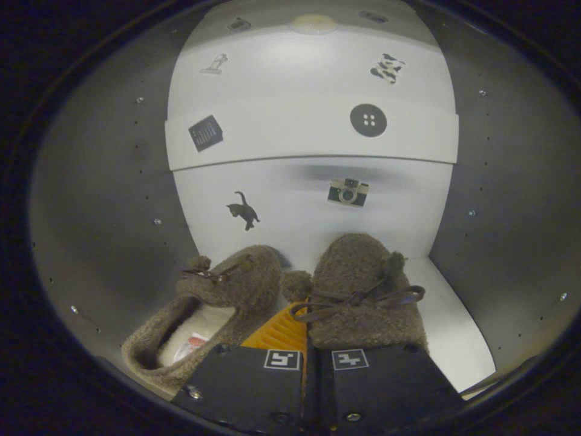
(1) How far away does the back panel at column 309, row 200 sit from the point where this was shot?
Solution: That's 22.1 centimetres.
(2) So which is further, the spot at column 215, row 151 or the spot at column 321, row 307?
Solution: The spot at column 215, row 151 is the more distant one.
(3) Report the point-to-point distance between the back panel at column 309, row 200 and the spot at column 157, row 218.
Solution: Somewhere around 18.4 centimetres.
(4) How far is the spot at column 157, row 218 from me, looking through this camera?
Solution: I'd say 19.0 centimetres.
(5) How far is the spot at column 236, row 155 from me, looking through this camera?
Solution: That's 19.6 centimetres.
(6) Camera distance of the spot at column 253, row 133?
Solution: The depth is 18.3 centimetres.
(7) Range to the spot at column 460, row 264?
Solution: Maybe 17.1 centimetres.
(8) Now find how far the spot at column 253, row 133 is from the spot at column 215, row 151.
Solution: About 5.0 centimetres.
